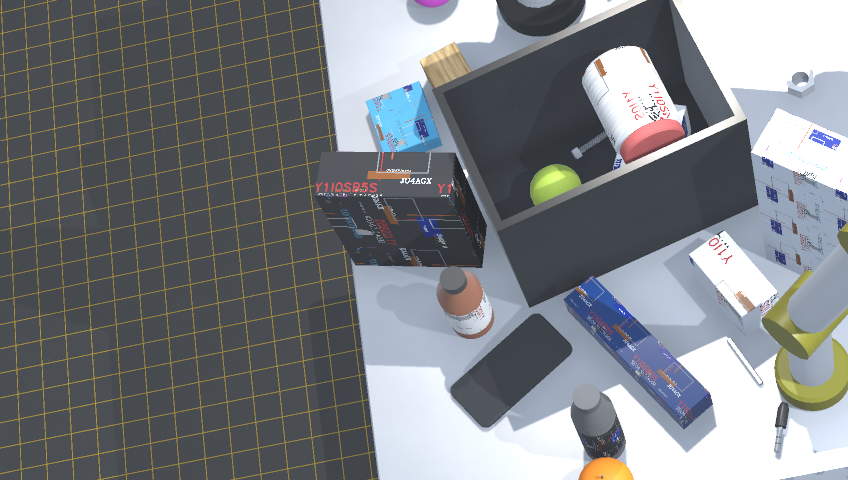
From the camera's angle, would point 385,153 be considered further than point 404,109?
No

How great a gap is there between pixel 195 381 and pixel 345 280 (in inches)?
11.25

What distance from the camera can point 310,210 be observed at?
130.54 inches

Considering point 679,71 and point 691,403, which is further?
point 679,71

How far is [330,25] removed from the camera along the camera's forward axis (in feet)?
8.742

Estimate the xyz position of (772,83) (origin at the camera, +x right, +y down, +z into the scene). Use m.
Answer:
(0.425, -0.191, 2.495)

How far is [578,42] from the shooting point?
2348 millimetres

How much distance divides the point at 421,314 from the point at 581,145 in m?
0.288

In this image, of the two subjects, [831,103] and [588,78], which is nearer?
[588,78]

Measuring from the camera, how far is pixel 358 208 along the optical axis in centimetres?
235.3

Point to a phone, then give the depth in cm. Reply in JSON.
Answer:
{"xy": [511, 370], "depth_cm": 240.2}

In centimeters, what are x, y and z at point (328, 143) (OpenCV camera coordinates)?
(-15.7, -15.9, 336.0)

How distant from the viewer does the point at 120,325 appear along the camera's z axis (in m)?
3.302

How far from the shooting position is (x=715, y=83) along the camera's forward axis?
227.8 cm

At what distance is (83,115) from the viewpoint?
3.485 metres

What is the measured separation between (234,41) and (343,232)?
1133 mm

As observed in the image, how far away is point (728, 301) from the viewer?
232.3 cm

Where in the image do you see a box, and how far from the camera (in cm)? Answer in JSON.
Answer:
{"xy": [404, 120], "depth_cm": 255.2}

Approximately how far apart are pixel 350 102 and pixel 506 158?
0.230 metres
